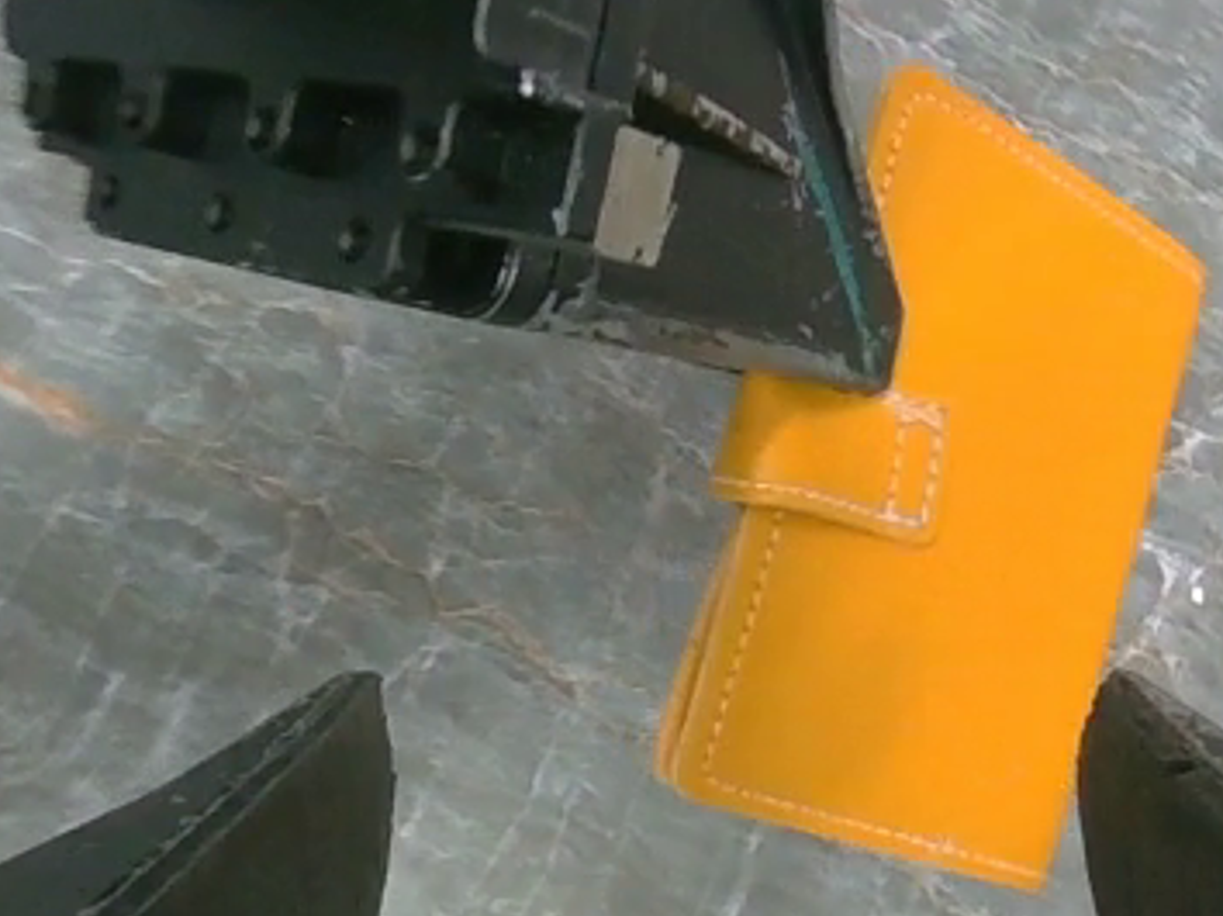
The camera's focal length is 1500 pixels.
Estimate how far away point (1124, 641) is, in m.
0.321
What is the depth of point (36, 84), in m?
0.141
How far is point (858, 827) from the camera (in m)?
0.206
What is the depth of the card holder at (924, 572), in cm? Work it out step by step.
True size ≈ 10.3 cm
Edges: (838, 837), (1024, 132)
Apparent size = √((1024 - 838)² + (837 - 132)²) = 729 px
Distance = focal length × true size / apparent size = 1500 × 10.3 / 729 = 21.2 cm
